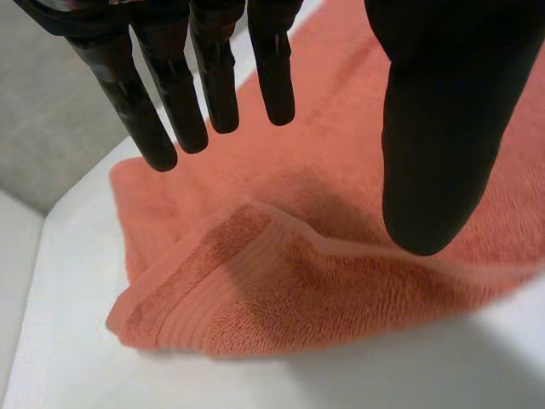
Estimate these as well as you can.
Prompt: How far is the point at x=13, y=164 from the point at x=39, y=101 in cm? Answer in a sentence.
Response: It comes to 12.8 centimetres.

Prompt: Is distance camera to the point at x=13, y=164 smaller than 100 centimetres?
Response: yep

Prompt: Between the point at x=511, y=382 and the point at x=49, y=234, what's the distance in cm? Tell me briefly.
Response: Around 65.4 centimetres, point to point.

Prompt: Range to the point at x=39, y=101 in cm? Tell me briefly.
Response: Roughly 58.9 centimetres from the viewpoint.

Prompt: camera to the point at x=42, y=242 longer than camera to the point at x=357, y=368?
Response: yep

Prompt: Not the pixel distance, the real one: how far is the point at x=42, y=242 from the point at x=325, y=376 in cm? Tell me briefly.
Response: Best guess: 57.6 centimetres.

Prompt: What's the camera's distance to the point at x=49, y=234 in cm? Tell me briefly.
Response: About 57.5 centimetres.

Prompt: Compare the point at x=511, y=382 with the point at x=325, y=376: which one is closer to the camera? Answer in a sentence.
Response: The point at x=511, y=382 sits closer.

